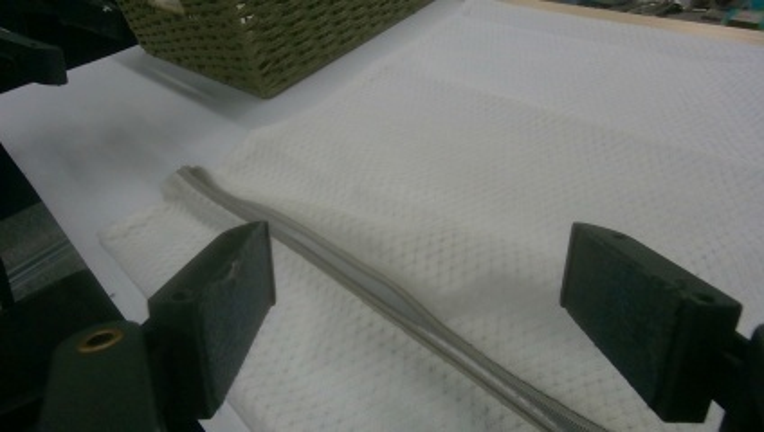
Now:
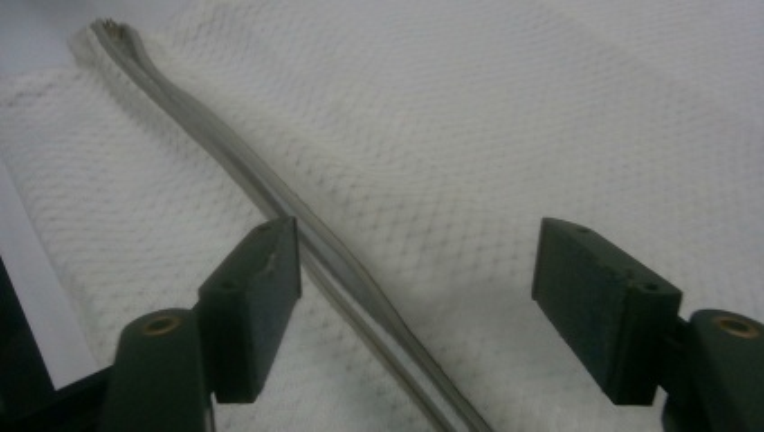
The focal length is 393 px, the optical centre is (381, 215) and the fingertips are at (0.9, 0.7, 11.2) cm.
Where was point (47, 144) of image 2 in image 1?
[161, 258]
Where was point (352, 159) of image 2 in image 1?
[376, 219]
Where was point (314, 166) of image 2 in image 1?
[351, 226]
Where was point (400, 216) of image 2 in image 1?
[419, 245]
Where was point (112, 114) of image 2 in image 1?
[196, 227]
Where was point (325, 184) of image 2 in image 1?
[362, 236]
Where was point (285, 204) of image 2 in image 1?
[334, 256]
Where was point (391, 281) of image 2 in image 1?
[421, 289]
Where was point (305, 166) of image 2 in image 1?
[344, 228]
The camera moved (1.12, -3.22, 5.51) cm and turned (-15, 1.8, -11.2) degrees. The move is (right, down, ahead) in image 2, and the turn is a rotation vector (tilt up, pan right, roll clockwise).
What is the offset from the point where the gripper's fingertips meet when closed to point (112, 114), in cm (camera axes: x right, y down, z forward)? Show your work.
Same point in image 1: (196, 227)
Lens distortion: small
Without the rotation = (196, 227) rotated by (15, -1.8, 11.2) degrees = (185, 82)
Disparity in x = 185 - 112 = 73 px
Pixels from centre = 185 - 381 = -196 px
Depth = (focal length · move right - pixels from centre · move ahead) / disparity = (393 · 1.12 - (-196) · 5.51) / 73 = (440.16 - (-1079.96)) / 73 = 1520.12 / 73 = 20.8 cm
Right of the camera ≈ -14.4 cm
Down from the camera ≈ -5.4 cm
From the fingertips = (right, down, depth) - fingertips = (-14.4, -5.4, 20.8) - (0.9, 0.7, 11.2) = (-15.3, -6.1, 9.6) cm
Would the fingertips close on that exact spot? no
